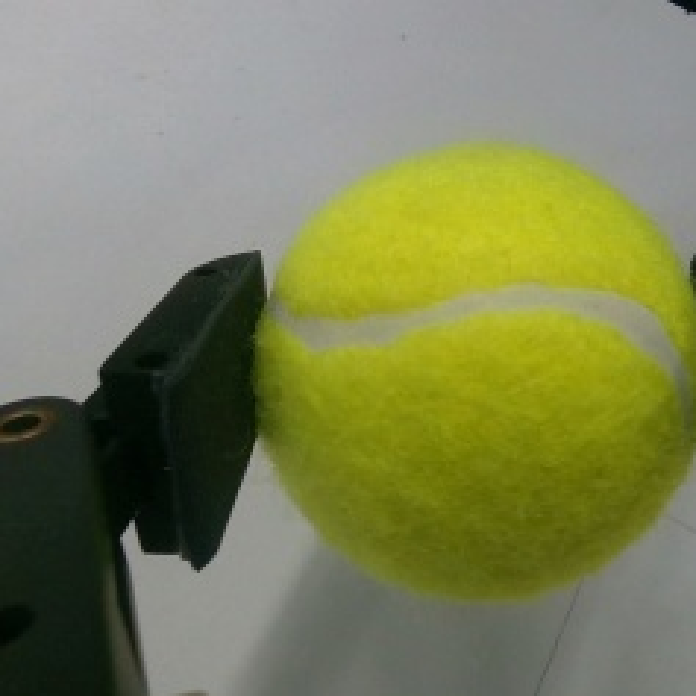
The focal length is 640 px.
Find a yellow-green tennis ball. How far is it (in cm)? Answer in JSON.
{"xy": [483, 386], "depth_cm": 7.9}
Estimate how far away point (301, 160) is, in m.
0.23
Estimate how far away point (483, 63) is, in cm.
27.2
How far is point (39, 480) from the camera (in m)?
0.07
